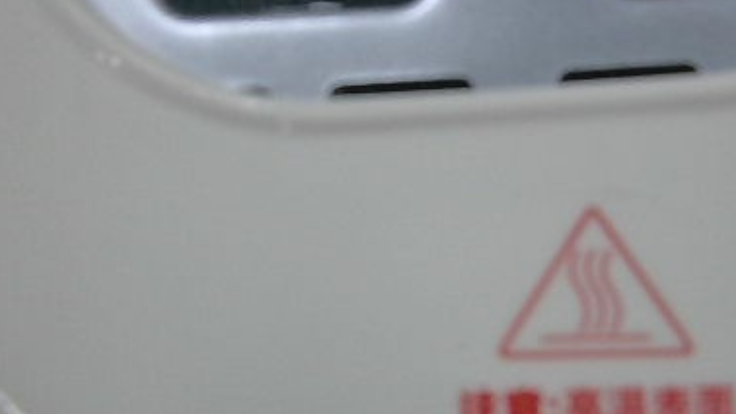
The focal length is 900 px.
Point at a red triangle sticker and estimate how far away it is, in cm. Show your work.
Location: (596, 308)
Endpoints: (596, 208), (596, 358)
Span in the image = 358 - 208 = 150 px
Physical span ≈ 1.4 cm
Depth = focal length * physical span / span in the image = 900 * 1.4 / 150 = 8.4 cm
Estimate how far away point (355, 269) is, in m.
0.082
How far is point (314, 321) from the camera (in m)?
0.082
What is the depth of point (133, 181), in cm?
8.1
